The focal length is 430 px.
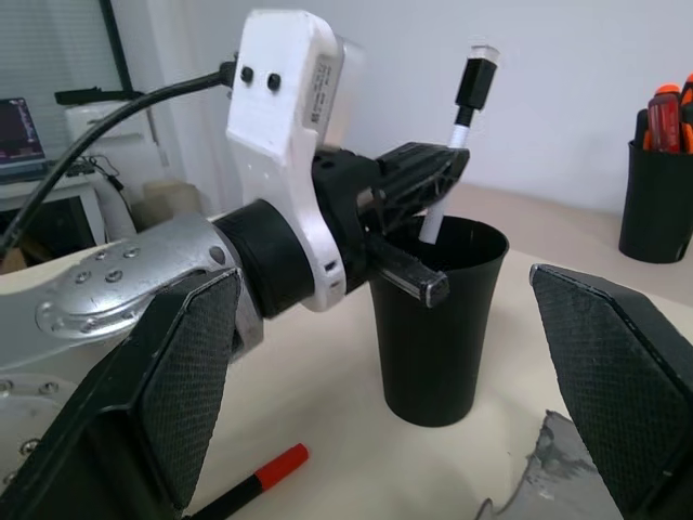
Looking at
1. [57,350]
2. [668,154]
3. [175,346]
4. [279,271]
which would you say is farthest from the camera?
[668,154]

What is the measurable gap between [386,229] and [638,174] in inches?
14.62

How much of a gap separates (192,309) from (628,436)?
75 millimetres

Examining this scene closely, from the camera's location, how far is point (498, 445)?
9.75 inches

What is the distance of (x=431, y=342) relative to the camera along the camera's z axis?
0.232 metres

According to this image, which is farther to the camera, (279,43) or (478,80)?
(478,80)

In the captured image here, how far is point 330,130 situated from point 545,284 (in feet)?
0.322

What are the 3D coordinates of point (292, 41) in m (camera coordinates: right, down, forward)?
(-0.016, -0.070, 0.137)

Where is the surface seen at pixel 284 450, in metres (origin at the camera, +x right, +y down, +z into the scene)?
(-0.035, 0.117, 0.261)

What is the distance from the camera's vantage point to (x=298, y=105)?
0.140 meters

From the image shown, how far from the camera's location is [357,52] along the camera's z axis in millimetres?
151

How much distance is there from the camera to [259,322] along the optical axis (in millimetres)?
161

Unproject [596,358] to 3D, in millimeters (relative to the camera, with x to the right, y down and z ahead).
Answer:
(45, 18, 76)

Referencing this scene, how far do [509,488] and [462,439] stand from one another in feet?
0.126

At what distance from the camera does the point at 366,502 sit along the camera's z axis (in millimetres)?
224

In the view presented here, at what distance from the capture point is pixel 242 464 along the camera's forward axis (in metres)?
0.255

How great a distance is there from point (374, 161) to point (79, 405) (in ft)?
0.490

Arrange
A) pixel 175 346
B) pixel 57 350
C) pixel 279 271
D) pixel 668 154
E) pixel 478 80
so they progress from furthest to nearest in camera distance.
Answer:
1. pixel 668 154
2. pixel 478 80
3. pixel 279 271
4. pixel 57 350
5. pixel 175 346

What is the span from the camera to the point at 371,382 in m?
0.307

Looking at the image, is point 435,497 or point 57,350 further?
point 435,497

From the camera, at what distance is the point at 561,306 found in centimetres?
8.8

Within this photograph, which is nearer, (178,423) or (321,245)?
(178,423)
